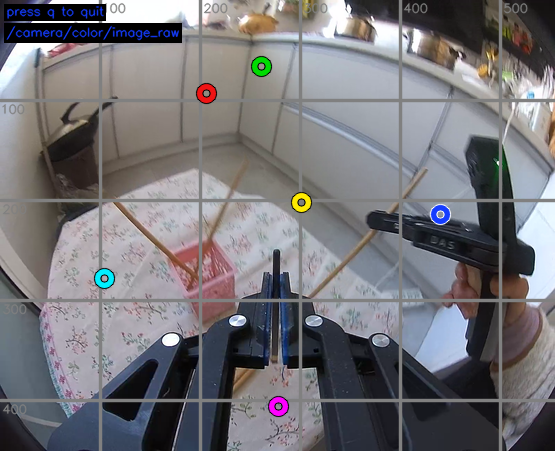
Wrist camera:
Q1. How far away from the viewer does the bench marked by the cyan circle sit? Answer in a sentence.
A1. The bench marked by the cyan circle appears at a camera distance of 300 mm.

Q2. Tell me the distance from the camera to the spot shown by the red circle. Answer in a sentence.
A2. The camera depth at the spot shown by the red circle is 1032 mm.

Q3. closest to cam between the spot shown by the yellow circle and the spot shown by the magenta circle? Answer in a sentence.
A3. Checking the spot shown by the yellow circle against the spot shown by the magenta circle, the one with less depth is the spot shown by the magenta circle.

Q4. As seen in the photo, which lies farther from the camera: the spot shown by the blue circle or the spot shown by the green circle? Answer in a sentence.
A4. Between the spot shown by the blue circle and the spot shown by the green circle, the one lying at greater depth is the spot shown by the green circle.

